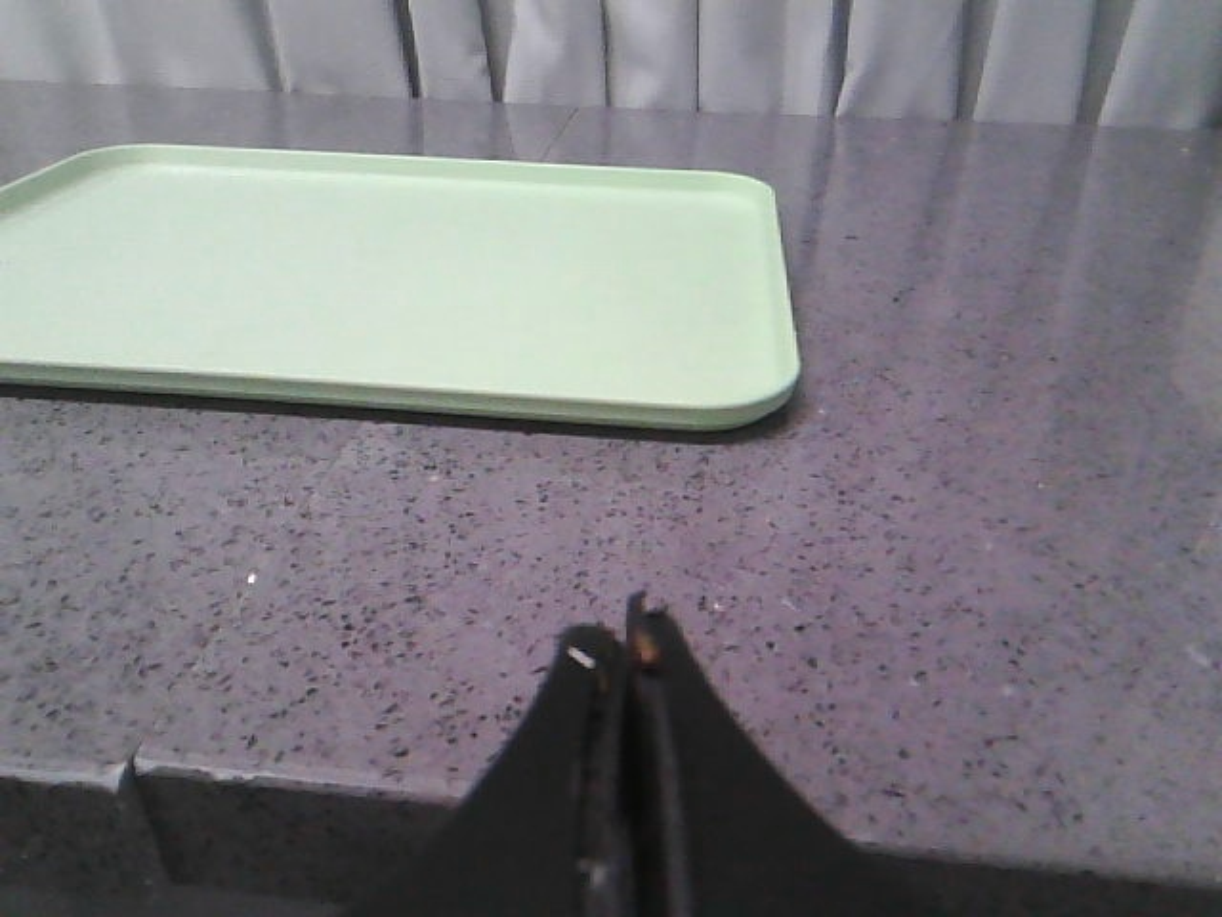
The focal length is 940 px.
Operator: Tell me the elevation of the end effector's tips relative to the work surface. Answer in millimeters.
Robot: I'd estimate 64 millimeters.
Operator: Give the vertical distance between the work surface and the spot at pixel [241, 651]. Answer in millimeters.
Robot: It's 0 millimeters up.
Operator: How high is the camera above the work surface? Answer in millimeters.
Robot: The camera is at 152 millimeters.
